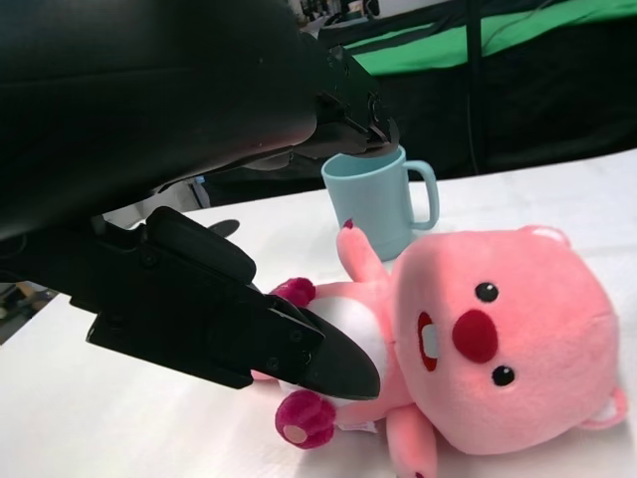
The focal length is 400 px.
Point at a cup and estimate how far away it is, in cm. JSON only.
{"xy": [373, 199], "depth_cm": 34.5}
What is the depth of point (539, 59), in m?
0.73
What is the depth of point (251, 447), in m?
0.26
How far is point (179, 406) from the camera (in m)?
0.30
